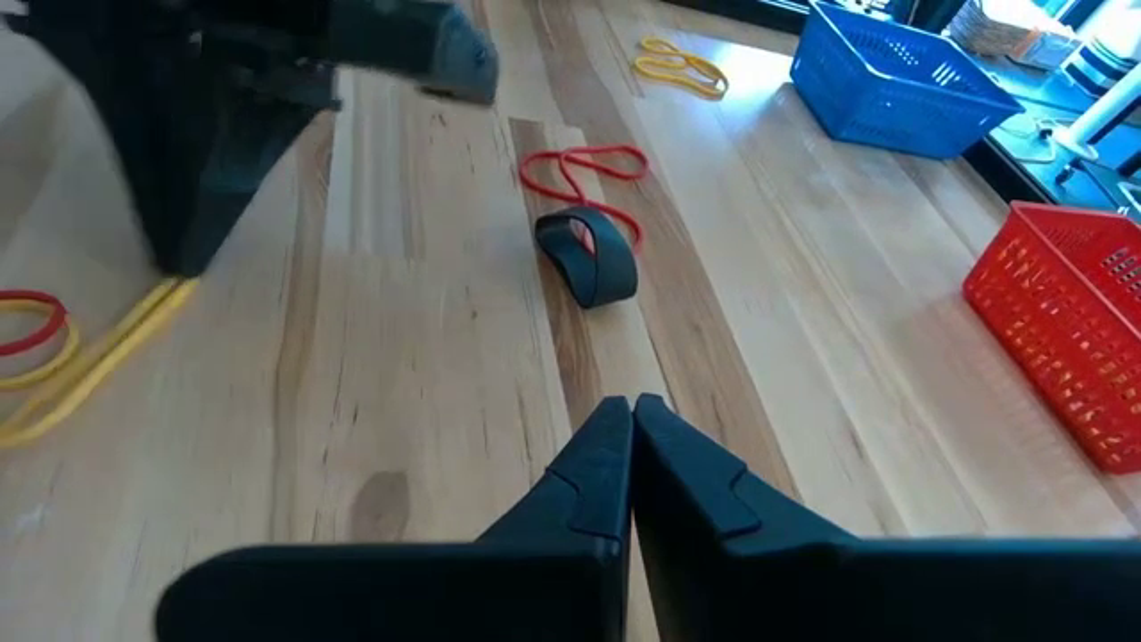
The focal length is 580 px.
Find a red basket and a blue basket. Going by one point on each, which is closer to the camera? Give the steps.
Red basket: at (1052, 286), depth ~ 29.9 cm
Blue basket: at (897, 91), depth ~ 40.2 cm
Depths: 29.9 < 40.2
Closer: red basket
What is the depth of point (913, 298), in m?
0.334
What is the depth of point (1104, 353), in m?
0.279
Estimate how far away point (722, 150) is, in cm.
37.4
